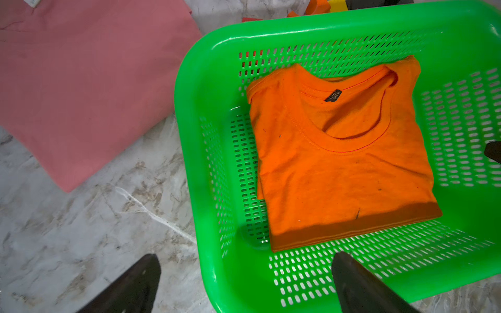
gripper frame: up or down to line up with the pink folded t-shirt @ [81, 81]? up
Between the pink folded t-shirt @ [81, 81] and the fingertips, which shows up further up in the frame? the pink folded t-shirt @ [81, 81]
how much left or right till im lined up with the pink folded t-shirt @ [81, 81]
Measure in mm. left 220 millimetres
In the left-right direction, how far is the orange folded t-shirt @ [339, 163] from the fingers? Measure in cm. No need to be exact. right 12 centimetres
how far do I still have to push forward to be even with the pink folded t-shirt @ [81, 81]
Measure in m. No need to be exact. 0.19 metres
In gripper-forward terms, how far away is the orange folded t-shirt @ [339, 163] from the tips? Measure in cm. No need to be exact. 14 centimetres
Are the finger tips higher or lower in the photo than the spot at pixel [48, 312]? higher
